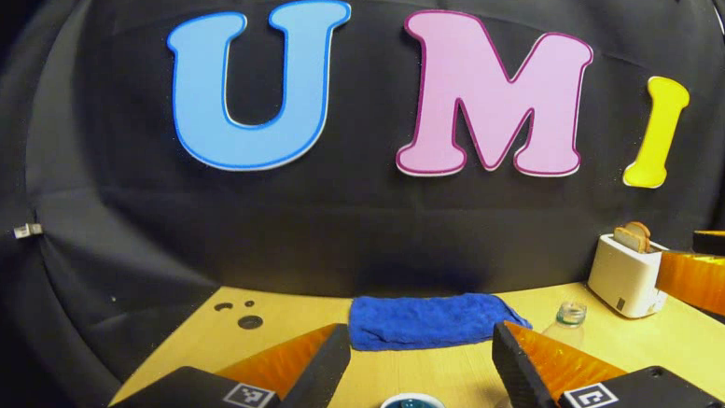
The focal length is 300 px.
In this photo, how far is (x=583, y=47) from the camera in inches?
13.63

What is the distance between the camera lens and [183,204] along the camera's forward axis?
51.8cm

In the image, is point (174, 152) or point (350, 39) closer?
point (350, 39)

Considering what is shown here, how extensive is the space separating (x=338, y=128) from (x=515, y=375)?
432 mm

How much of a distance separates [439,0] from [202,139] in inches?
18.36

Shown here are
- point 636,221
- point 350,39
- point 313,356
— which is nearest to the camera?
point 313,356

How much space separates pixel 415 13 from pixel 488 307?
0.633 metres

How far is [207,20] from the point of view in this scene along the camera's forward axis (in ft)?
1.186

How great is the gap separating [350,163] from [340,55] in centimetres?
19.8

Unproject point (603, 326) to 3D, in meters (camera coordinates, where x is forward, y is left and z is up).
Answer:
(0.398, -0.464, -0.297)

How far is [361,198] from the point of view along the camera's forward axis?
50.4 cm

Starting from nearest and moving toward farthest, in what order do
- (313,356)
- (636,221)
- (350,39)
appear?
(313,356) < (350,39) < (636,221)

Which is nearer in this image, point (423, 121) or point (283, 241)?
point (423, 121)

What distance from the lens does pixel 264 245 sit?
22.58 inches

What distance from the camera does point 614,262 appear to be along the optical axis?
446 mm

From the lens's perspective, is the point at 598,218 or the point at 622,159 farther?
the point at 598,218

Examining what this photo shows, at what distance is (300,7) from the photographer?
364 millimetres

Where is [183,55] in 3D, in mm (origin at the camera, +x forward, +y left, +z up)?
(379, 325, 275)

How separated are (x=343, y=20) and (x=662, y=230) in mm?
875

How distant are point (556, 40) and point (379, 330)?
0.668 m

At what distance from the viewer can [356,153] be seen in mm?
468

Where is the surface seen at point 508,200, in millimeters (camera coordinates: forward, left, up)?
(489, -265, 6)

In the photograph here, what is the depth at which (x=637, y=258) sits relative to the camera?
369 millimetres
